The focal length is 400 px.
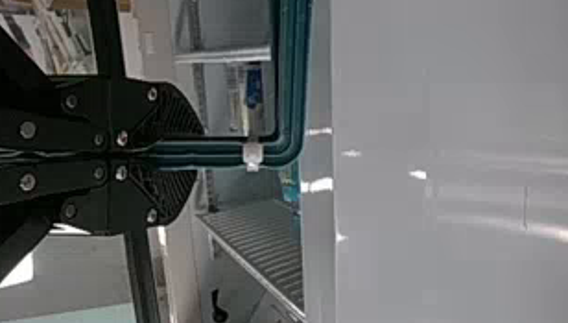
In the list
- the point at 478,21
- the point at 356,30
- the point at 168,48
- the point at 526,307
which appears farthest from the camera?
the point at 168,48

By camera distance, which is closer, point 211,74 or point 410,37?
point 410,37

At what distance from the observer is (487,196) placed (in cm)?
36.8

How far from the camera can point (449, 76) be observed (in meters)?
0.308

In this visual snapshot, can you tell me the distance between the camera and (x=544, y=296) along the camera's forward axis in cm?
47.7

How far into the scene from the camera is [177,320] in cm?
79.6

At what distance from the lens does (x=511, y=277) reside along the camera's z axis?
1.381 feet

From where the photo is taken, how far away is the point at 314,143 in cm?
26.9

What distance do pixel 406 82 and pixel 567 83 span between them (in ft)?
0.848

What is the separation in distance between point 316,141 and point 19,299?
76.9 cm

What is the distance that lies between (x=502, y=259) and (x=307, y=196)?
0.856 ft

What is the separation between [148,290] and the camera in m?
0.787

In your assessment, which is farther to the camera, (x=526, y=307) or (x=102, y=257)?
(x=102, y=257)

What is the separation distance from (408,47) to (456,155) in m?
0.110

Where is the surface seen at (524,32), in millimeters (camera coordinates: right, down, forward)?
(226, -122, 351)

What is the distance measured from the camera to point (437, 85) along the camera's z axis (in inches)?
11.92

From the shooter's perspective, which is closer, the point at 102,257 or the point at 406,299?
the point at 406,299

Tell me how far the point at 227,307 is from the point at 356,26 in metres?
0.711

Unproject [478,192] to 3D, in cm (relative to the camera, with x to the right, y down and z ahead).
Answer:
(18.3, 2.9, 35.8)

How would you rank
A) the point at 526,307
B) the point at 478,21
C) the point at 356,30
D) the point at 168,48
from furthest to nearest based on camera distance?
the point at 168,48 → the point at 526,307 → the point at 478,21 → the point at 356,30

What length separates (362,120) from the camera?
0.271 meters

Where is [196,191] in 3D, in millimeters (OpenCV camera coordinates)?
(-159, 54, 762)

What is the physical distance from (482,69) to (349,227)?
0.603 feet
